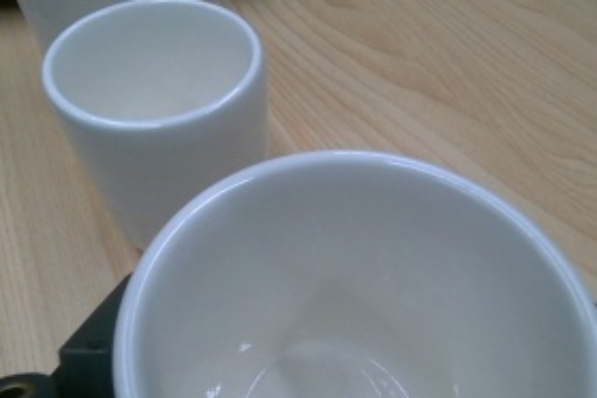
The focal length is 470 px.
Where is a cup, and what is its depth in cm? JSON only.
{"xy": [152, 73], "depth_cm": 15.7}
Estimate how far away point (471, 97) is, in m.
0.229
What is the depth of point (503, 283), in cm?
8.0
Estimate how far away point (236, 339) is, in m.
0.093
